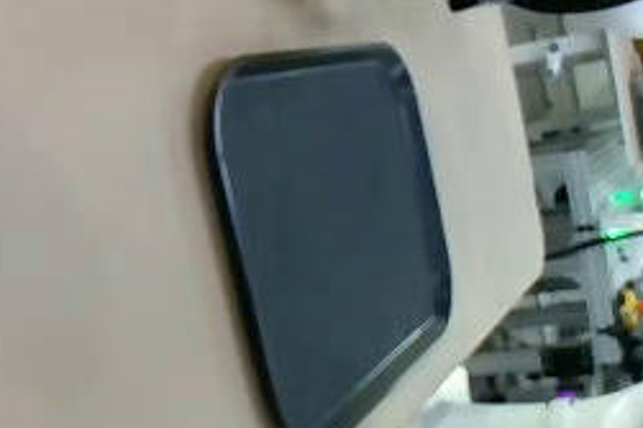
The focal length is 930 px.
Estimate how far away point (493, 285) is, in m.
1.021
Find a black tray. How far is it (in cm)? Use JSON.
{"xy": [324, 178], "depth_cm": 67.5}
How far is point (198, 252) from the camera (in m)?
0.529
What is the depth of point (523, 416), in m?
1.122
